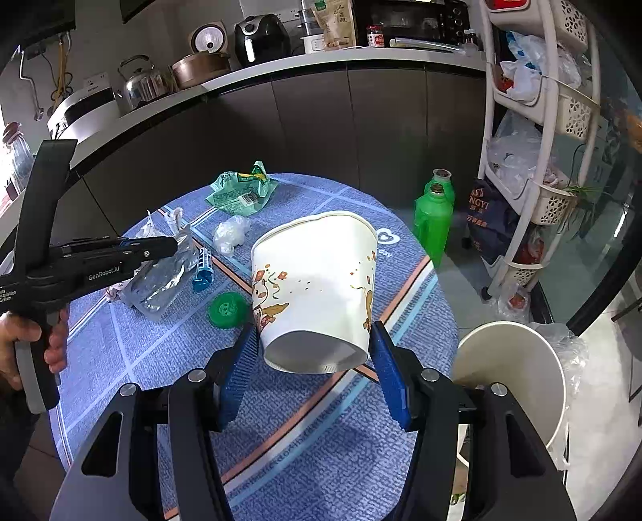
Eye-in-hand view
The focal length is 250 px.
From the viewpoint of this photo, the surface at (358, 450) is 12 centimeters away.
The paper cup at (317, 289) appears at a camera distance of 12 centimeters.
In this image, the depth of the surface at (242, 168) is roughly 110 centimeters.
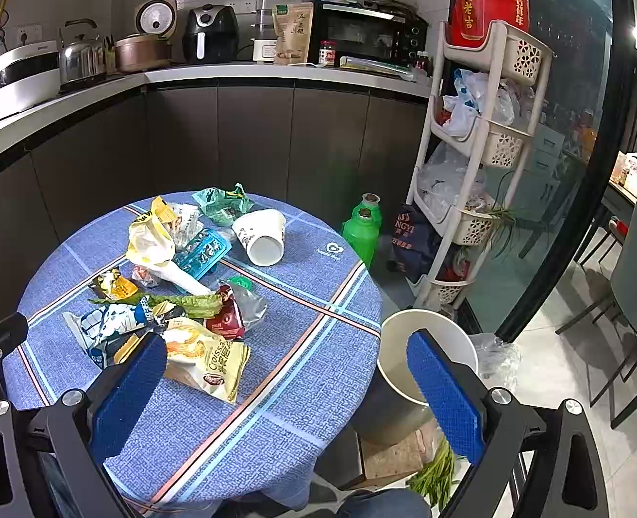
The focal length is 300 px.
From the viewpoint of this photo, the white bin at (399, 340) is 58 centimeters away.
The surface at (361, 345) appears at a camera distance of 35 centimeters.
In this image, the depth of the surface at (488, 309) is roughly 118 centimeters.
